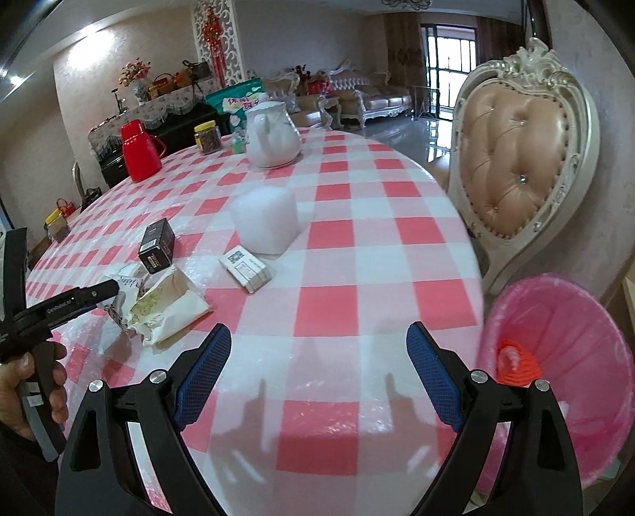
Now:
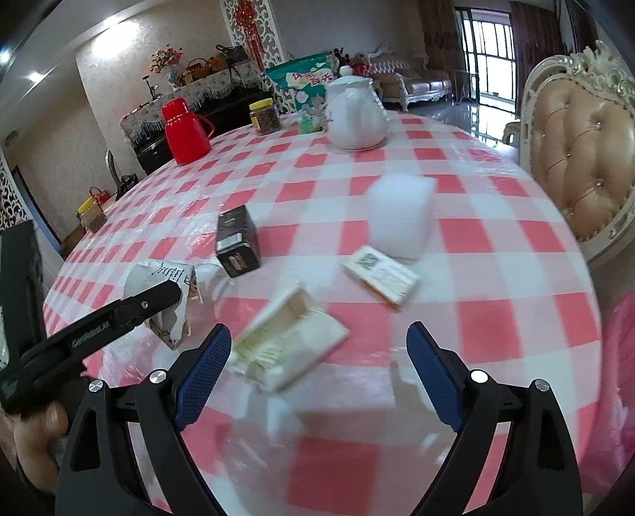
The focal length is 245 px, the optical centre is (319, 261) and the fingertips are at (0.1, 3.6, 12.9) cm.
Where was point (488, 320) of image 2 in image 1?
[327, 302]
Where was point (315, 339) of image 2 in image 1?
[184, 309]
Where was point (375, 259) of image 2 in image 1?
[241, 255]
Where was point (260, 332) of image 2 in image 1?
[151, 303]
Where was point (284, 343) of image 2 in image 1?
[165, 311]
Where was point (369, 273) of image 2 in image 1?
[233, 265]
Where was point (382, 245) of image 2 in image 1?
[249, 244]
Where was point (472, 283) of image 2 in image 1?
[322, 273]
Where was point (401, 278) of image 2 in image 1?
[252, 268]
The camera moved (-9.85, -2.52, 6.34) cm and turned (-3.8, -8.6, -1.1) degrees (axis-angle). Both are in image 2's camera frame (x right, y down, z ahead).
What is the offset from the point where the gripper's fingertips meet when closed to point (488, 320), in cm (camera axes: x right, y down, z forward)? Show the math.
Same point in image 1: (327, 302)
Lens distortion: too large to triangulate
Depth by eye ~ 16.4 cm
Right of the camera ~ 14.0 cm
Down from the camera ~ 4.8 cm
From the fingertips = (right, down, depth) - fingertips = (14.0, 4.8, 16.4) - (0.1, 3.6, 12.9) = (13.9, 1.2, 3.5) cm
Would the fingertips close on that exact spot? no
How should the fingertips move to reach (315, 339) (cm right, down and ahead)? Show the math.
Same point in image 1: (184, 309)
Lens distortion: too large to triangulate
Depth by eye ~ 17.2 cm
Right of the camera = (x - centre x) * depth / focal length = (315 - 319) * 17.2 / 245 = -0.3 cm
Down from the camera = (y - centre y) * depth / focal length = (339 - 261) * 17.2 / 245 = 5.5 cm
From the fingertips = (right, down, depth) - fingertips = (-0.3, 5.5, 17.2) - (0.1, 3.6, 12.9) = (-0.4, 1.9, 4.3) cm
Would the fingertips close on that exact spot? no
